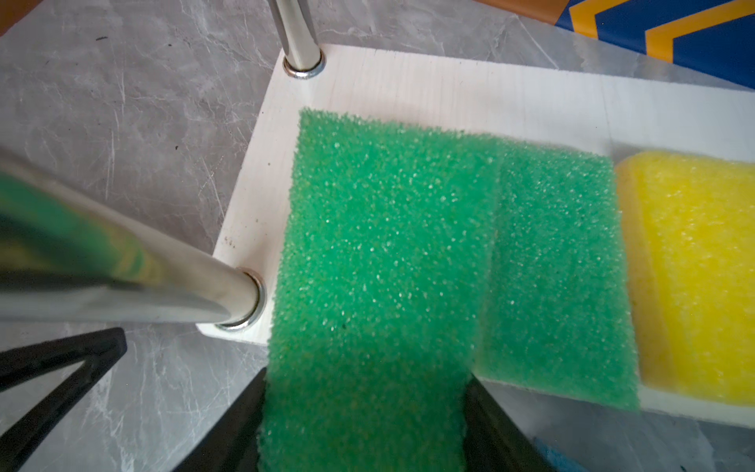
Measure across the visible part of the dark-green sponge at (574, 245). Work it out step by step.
Physical span ≈ 11.6 cm
Opposite edges: (555, 394), (587, 153)
Apparent span = √((587 - 555)² + (394 - 153)²) = 243 px
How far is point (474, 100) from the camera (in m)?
0.18
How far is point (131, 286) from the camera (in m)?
0.07
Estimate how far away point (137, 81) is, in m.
0.27
